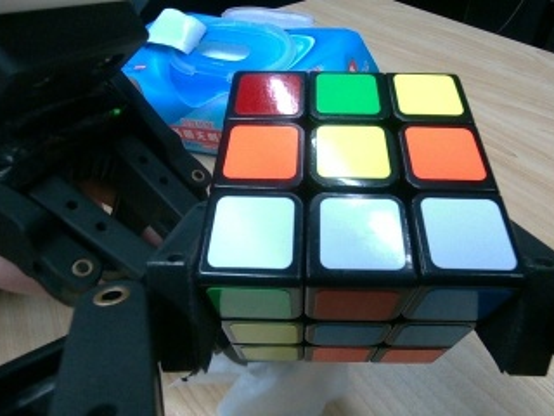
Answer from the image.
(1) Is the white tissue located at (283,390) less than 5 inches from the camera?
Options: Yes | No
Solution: No
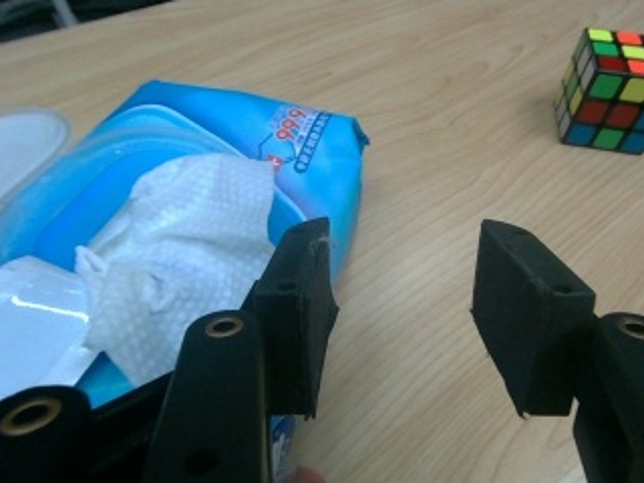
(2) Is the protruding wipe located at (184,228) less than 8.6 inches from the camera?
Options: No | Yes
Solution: Yes
